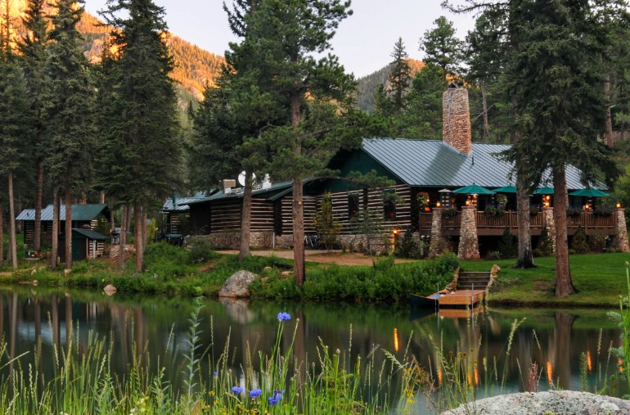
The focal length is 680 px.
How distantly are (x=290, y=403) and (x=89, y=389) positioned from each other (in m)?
7.70

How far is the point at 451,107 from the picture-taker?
40.5m

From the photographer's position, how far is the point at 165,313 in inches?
947

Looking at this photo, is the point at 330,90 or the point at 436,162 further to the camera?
the point at 436,162

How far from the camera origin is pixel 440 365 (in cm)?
442

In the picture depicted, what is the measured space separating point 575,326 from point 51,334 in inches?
574

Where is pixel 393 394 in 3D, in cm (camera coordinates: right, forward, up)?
(105, 957, -256)

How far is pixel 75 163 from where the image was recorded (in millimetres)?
37509

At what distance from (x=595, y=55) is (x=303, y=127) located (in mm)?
10961

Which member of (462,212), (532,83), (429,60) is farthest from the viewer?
(429,60)

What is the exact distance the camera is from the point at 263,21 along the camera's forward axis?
27456mm

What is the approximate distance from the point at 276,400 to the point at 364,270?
24.2m

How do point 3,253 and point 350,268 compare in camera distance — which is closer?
point 350,268

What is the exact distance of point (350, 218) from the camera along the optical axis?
127 ft

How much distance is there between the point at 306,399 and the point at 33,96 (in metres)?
38.9

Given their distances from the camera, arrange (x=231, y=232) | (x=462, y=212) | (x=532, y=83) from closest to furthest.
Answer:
1. (x=532, y=83)
2. (x=462, y=212)
3. (x=231, y=232)

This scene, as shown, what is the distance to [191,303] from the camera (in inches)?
1088

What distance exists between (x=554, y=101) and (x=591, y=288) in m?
6.98

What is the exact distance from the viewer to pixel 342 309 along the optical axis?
24408 mm

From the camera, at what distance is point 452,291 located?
82.6 ft

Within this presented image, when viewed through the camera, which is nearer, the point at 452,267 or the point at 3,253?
the point at 452,267

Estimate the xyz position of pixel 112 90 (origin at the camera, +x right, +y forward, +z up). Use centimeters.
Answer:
(-1096, 3564, 634)

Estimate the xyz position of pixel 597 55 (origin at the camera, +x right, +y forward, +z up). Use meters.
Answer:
(10.16, 26.01, 5.55)
